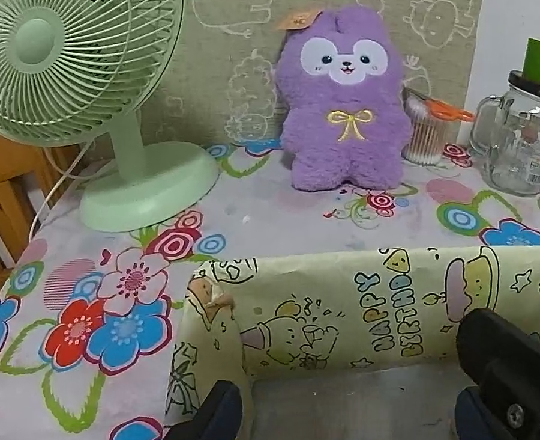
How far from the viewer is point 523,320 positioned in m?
0.170

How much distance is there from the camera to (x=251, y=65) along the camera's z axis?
0.455 metres

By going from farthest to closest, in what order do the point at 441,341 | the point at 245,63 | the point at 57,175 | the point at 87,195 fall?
1. the point at 57,175
2. the point at 245,63
3. the point at 87,195
4. the point at 441,341

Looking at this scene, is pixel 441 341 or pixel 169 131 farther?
pixel 169 131

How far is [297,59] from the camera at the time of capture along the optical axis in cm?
37.5

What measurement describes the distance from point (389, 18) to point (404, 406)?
43.7 centimetres

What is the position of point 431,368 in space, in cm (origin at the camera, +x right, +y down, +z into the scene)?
(9.7, 8.9, 19.6)

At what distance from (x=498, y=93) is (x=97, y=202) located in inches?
21.34

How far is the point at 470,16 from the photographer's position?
38.6 cm

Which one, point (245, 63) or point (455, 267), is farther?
point (245, 63)

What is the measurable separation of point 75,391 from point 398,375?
0.224 meters

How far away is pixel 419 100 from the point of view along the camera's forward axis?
0.412 meters

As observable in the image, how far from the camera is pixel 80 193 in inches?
17.75

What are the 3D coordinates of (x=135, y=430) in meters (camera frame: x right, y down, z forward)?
(-0.092, 0.124, 0.195)

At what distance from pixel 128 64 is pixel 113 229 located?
17.7cm

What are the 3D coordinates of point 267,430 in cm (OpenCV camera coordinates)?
(-0.5, 11.5, 18.2)

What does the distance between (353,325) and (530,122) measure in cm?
32.4

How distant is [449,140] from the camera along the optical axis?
431 mm

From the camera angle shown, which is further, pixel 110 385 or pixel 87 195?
pixel 87 195

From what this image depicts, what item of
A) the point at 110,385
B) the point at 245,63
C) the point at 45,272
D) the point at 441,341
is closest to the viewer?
the point at 441,341

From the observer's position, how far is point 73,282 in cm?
31.2

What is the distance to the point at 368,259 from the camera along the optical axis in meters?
0.159

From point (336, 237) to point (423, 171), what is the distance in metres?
0.171
